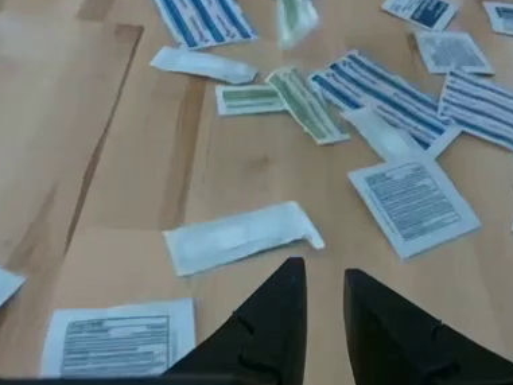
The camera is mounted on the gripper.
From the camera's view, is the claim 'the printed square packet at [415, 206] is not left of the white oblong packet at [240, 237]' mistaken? No
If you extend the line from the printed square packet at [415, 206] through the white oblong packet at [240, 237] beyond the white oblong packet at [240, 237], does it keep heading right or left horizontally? Left
